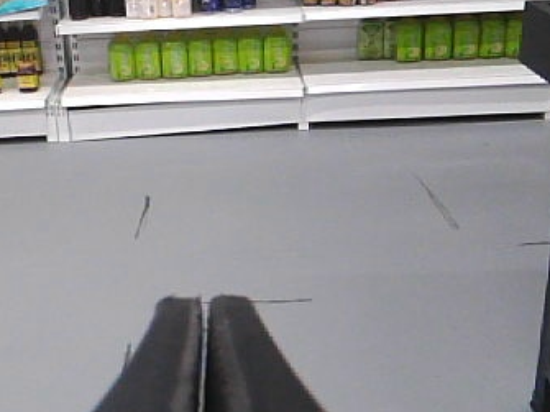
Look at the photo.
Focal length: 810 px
[INFO] range to the spot at pixel <521, 340> (m): 1.76
[INFO] viewer distance to the spot at pixel <146, 127> (m): 2.90
[INFO] the spot at pixel <59, 186> distance to camera (m): 2.52
[INFO] range offset the spot at pixel <109, 43> behind the spot at pixel <258, 368> (m): 3.03
[INFO] camera range to the spot at pixel <150, 114> (m): 2.88
[INFO] distance from camera to the spot at pixel <472, 307> (m): 1.87
[INFO] 3D dist the spot at pixel <109, 43> to the spot at pixel <472, 307> (m): 1.87
[INFO] est. distance the spot at pixel <59, 186> to the spot at pixel <146, 127> (m): 0.49
